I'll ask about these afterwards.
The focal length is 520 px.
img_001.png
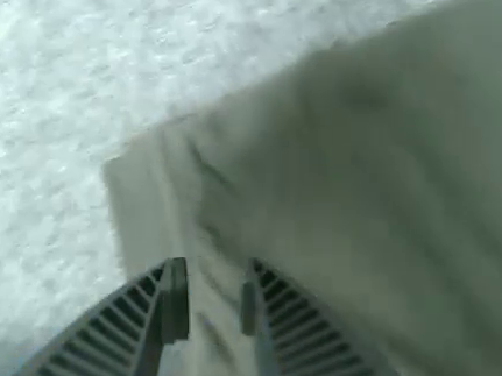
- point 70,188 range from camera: 219 mm.
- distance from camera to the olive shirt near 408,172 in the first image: 197 mm.
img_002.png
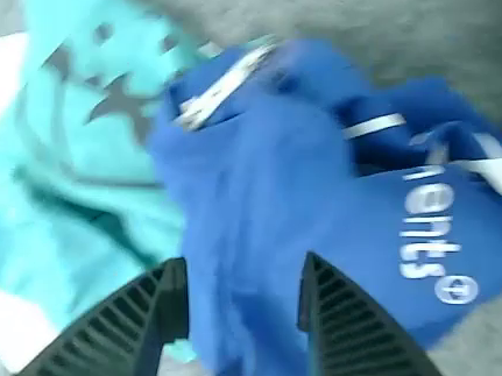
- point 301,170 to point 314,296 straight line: 104 mm.
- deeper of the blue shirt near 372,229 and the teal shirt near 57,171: The teal shirt.
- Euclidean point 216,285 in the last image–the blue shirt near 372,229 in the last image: 72 mm.
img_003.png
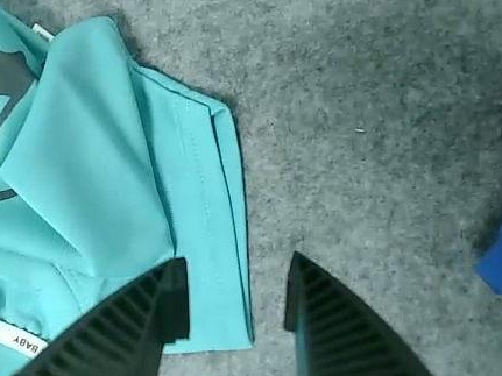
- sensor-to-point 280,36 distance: 227 mm.
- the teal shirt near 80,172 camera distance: 205 mm.
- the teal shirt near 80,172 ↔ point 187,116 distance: 51 mm.
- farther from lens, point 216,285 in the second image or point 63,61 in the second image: Point 63,61 in the second image.
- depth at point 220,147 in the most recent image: 228 mm.
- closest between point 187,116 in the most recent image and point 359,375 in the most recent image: Point 359,375 in the most recent image.
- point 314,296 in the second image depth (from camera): 114 mm.
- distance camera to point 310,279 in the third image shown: 121 mm.
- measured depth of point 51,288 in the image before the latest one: 268 mm.
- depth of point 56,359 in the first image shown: 92 mm.
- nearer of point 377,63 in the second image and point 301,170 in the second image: Point 301,170 in the second image.
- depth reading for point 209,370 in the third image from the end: 199 mm.
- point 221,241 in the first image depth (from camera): 197 mm.
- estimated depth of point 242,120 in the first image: 212 mm.
